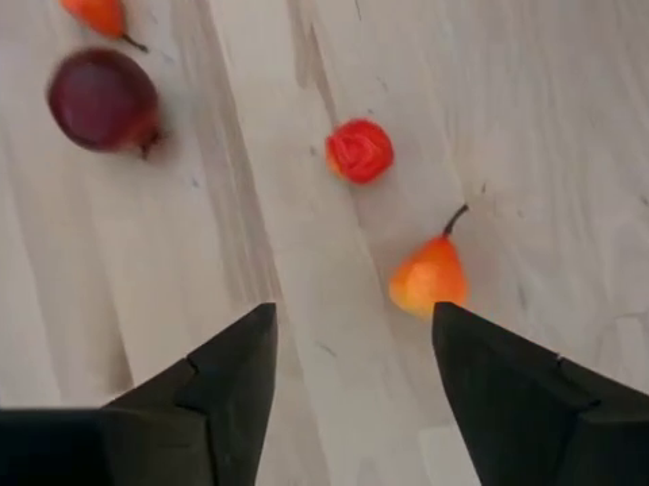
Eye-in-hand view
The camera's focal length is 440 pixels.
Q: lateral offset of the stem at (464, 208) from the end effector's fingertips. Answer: Measured sideways from the fingers, the position of the stem at (464, 208) is 5.8 cm to the right.
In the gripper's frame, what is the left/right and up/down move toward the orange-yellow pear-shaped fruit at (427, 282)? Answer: Aligning the claw with the orange-yellow pear-shaped fruit at (427, 282) in the gripper's own frame takes 3.8 cm to the right and 2.2 cm down.
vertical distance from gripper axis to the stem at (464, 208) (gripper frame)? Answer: The vertical component of the stem at (464, 208)'s offset from the gripper axis, in the wrist image, is 0.3 cm up.
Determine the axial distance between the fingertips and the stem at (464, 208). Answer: Moving straight along its axis, the tool tip reaches the level of the stem at (464, 208) after 9.3 cm.
